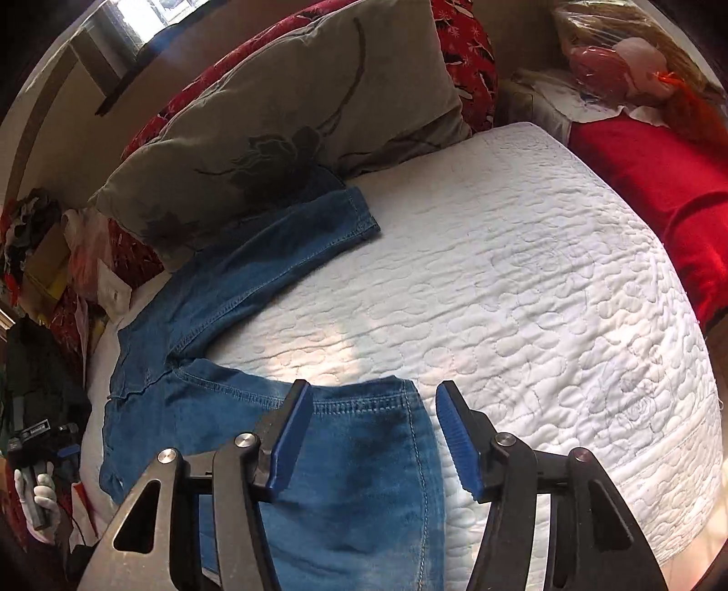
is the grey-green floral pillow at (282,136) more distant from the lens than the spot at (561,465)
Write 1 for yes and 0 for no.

1

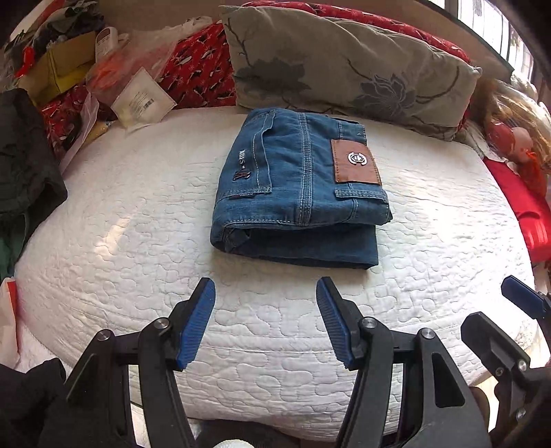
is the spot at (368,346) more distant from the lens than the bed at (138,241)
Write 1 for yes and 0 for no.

0

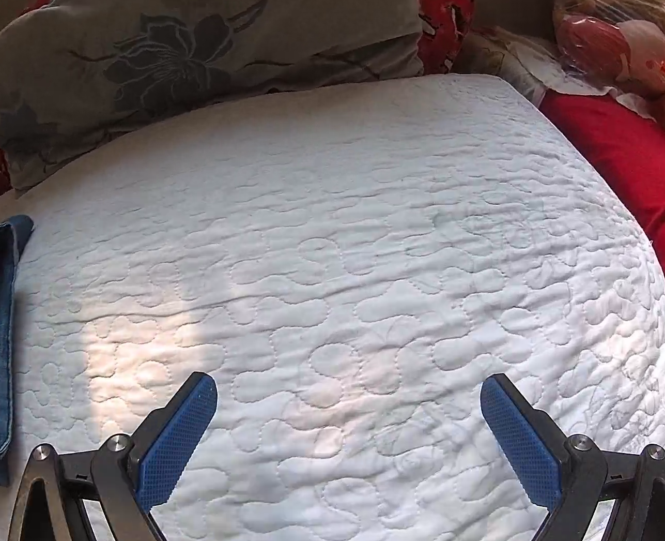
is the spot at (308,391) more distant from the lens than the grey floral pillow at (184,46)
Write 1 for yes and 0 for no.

0

